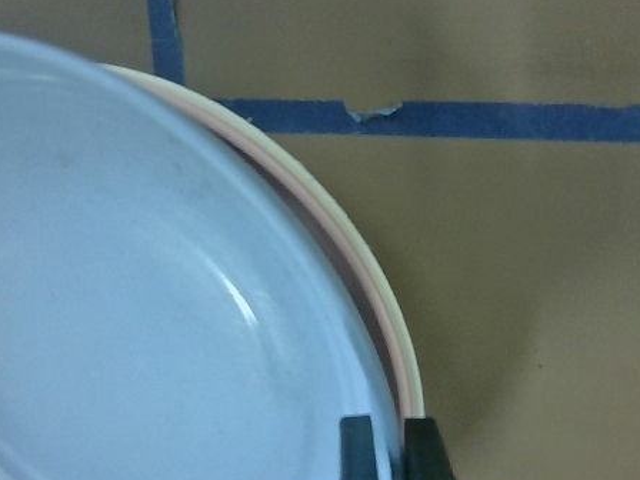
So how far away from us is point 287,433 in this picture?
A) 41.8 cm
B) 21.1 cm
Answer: B)
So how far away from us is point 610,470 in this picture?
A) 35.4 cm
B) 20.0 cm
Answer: B)
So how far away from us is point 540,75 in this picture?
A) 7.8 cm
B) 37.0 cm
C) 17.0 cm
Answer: C)
